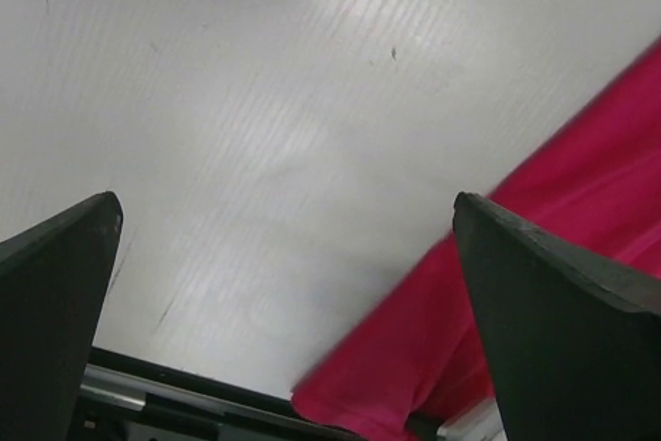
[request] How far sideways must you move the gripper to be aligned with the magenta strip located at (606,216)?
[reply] right by 21.5 cm
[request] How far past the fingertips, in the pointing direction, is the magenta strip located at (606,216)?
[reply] 11.6 cm
